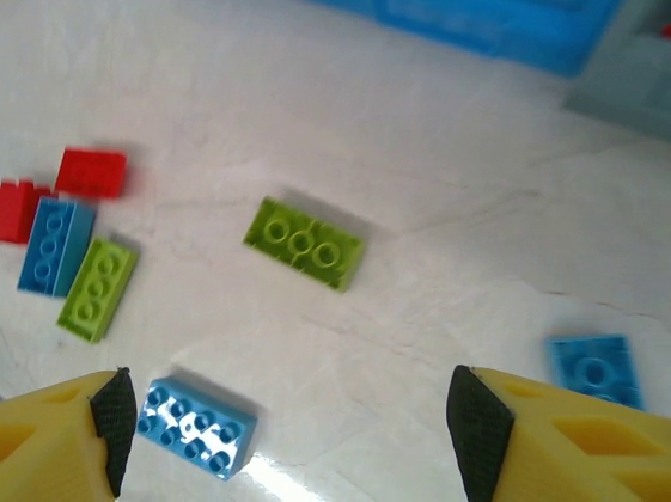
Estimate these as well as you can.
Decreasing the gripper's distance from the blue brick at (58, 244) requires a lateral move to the left.
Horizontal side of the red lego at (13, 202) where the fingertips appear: right
